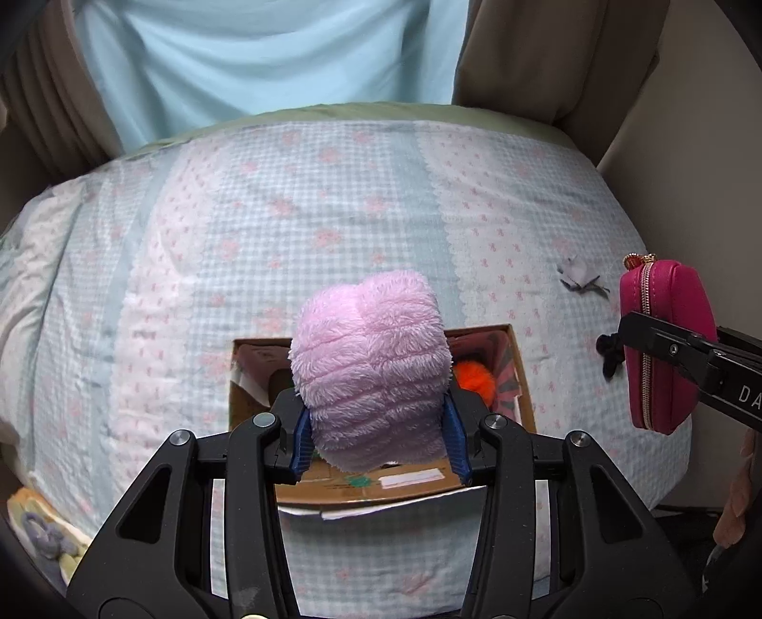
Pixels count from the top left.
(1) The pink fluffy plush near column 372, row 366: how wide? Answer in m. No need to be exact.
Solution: 0.05 m
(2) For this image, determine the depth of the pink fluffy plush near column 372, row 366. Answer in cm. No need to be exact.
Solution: 8 cm
